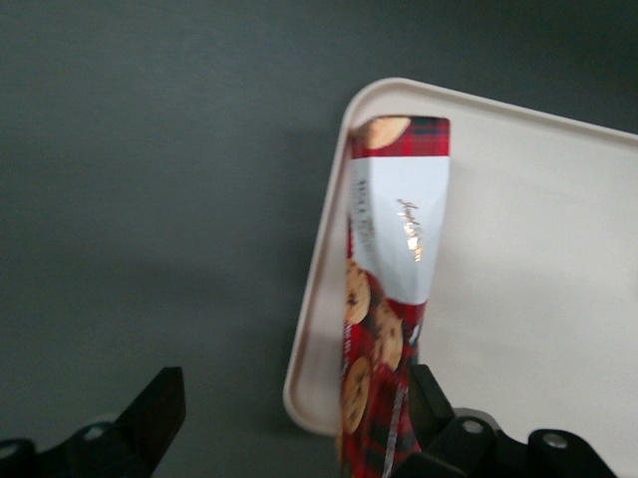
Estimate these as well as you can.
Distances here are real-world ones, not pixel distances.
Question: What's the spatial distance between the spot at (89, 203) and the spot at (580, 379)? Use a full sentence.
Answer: In the real scene, the spot at (89, 203) and the spot at (580, 379) are separated by 15.4 in, point to point.

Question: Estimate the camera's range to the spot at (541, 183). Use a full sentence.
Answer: The z-distance from the camera to the spot at (541, 183) is 10.8 in.

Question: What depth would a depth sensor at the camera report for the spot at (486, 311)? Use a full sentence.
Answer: The camera sees the spot at (486, 311) at a depth of 11.4 in.

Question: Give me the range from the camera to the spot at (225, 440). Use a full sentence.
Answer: In camera coordinates, the spot at (225, 440) has a depth of 12.1 in.

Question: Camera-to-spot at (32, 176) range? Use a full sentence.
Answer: The camera sees the spot at (32, 176) at a depth of 10.5 in.

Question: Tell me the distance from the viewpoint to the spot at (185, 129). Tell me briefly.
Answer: The depth of the spot at (185, 129) is 10.4 in.

